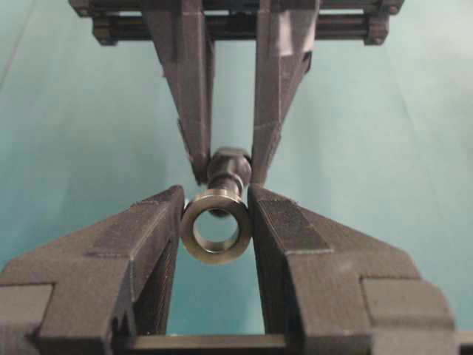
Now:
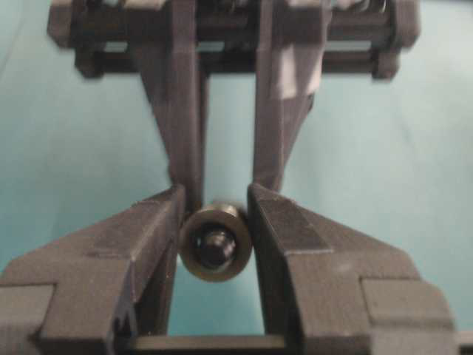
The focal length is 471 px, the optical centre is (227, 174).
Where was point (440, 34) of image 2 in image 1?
[437, 16]
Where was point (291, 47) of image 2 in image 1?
[288, 9]
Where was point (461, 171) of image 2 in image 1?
[454, 145]
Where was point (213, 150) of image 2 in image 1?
[218, 123]
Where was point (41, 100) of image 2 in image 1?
[53, 77]
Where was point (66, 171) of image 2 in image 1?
[78, 142]
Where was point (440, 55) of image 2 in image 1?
[436, 36]
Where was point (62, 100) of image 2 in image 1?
[73, 76]
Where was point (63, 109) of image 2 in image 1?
[74, 85]
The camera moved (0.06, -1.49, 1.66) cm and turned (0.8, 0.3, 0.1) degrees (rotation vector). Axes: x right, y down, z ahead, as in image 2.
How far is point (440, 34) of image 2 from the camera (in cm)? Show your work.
In image 1: (437, 16)
Lens distortion: small
Corrected for the turn = (437, 16) rotated by (-0.8, -0.3, -0.1) degrees = (433, 23)
Disparity in y = 23 - 34 = -11 px
Pixels from centre = 23 - 174 = -151 px
Depth = (focal length · move down - pixels from centre · move ahead) / disparity = (471 · (-1.49) - (-151) · 1.66) / (-11) = (-701.79 - (-250.66)) / (-11) = -451.13 / (-11) = 41.0 cm
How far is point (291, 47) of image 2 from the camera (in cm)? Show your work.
In image 1: (288, 9)
Lens distortion: small
Corrected for the turn = (288, 9) rotated by (-0.8, -0.3, -0.1) degrees = (285, 16)
Disparity in y = 16 - 47 = -31 px
Pixels from centre = 16 - 174 = -158 px
Depth = (focal length · move down - pixels from centre · move ahead) / disparity = (471 · (-1.49) - (-158) · 1.66) / (-31) = (-701.79 - (-262.28)) / (-31) = -439.51 / (-31) = 14.2 cm
